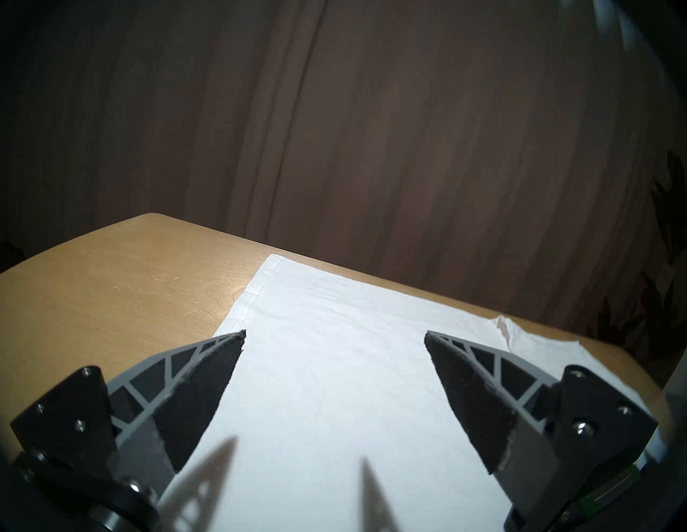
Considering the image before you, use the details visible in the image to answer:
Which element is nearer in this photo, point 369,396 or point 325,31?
point 369,396

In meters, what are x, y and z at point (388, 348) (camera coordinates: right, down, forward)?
(0.056, 0.095, 0.292)

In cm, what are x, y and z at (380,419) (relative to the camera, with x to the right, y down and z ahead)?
(3.4, 12.6, 20.2)

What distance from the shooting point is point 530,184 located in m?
0.879

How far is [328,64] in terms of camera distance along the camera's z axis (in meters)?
0.791

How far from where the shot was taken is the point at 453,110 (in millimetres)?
816

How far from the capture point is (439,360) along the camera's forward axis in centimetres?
9.8

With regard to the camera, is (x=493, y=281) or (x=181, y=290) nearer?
(x=181, y=290)

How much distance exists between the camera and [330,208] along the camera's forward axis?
3.130 feet

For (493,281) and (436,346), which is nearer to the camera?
(436,346)

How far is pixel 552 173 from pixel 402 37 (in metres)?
0.726

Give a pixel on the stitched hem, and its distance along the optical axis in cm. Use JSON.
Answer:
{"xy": [257, 294], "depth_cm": 32.7}

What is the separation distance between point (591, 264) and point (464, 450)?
1277 millimetres

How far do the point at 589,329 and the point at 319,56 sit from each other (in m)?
1.626

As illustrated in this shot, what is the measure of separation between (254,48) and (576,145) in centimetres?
122.4

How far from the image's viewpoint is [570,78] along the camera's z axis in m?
0.734

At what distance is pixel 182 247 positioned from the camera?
39.5 centimetres

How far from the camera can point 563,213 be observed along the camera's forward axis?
906 millimetres
